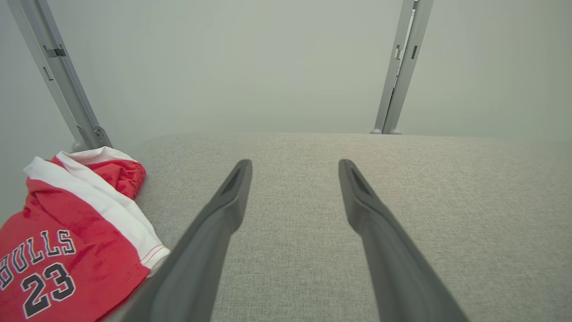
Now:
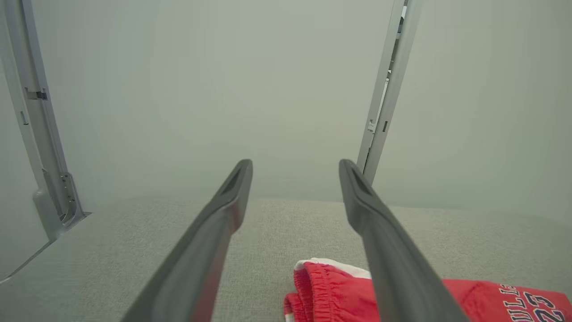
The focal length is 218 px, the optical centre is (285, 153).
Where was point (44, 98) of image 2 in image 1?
[63, 55]
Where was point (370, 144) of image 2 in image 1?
[397, 72]
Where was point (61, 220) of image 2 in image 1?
hidden
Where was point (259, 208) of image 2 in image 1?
[278, 138]
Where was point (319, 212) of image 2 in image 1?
[340, 139]
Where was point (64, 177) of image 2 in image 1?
[97, 131]
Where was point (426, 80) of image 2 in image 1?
out of view
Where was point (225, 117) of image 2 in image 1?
[238, 56]
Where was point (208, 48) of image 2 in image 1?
out of view
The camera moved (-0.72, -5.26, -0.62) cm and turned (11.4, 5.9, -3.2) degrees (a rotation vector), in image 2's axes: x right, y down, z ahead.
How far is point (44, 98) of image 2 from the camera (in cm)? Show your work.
Same point in image 1: (63, 55)
Lens distortion: too large to triangulate
Estimated depth ≈ 60.2 cm
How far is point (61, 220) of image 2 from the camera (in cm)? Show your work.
Same point in image 1: hidden, so can't triangulate
Estimated depth ≈ 64.9 cm
